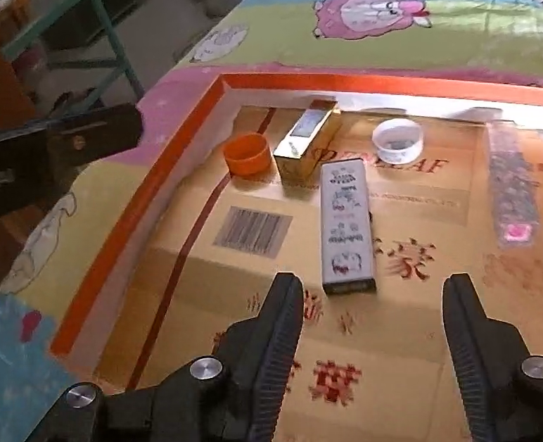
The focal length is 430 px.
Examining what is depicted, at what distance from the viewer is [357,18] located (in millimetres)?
380

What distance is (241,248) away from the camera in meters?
0.24

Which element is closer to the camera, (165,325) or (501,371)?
(501,371)

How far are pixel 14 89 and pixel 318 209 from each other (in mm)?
251

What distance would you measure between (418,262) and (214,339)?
11.0cm

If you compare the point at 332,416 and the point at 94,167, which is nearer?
the point at 332,416

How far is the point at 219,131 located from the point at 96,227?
0.12 m

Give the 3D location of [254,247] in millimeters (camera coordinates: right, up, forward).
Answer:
(-10, -14, 238)

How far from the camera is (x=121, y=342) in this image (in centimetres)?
23.4

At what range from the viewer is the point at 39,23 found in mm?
1196

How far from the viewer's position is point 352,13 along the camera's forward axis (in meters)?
0.39

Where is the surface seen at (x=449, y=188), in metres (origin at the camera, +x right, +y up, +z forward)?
(0.098, 0.017, 0.225)

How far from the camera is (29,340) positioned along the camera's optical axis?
25.4 cm

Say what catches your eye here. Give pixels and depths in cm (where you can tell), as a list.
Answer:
- long clear packet [515,187]
- small round orange cap [247,153]: 28.5 cm
- slim patterned white box [346,229]: 21.2 cm
- shallow orange-rimmed tray [152,177]: 26.8 cm
- gold rectangular box [307,148]: 25.4 cm
- white round lid [399,141]: 25.6 cm

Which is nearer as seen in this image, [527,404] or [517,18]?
[527,404]

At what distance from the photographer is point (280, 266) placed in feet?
0.74

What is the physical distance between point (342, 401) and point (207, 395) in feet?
0.39

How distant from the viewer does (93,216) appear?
30.4cm
